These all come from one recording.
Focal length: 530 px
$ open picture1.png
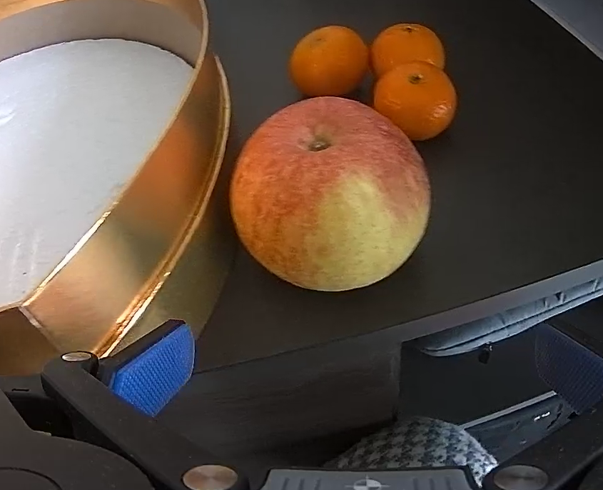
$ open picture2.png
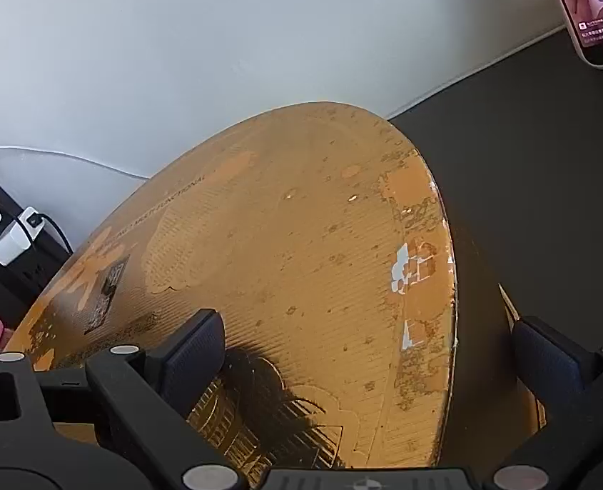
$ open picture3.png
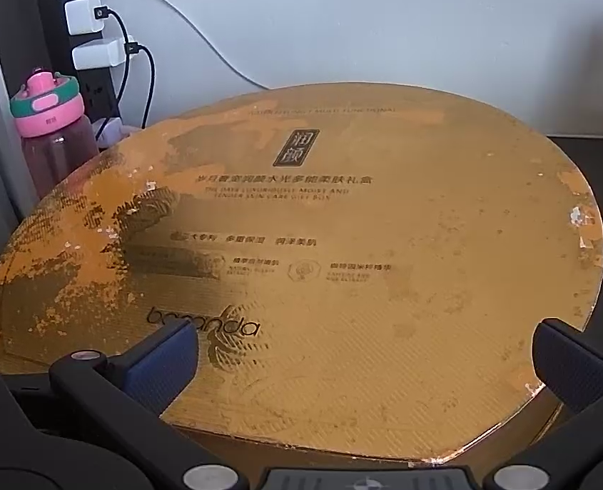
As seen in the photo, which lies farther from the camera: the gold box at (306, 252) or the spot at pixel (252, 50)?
the spot at pixel (252, 50)

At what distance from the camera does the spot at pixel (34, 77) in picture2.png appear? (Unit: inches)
20.3 in

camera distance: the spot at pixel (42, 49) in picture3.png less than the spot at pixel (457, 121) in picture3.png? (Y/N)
N

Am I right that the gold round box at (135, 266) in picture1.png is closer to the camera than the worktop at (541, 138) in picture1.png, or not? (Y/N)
Y

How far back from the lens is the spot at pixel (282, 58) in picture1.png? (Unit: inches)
13.9 in

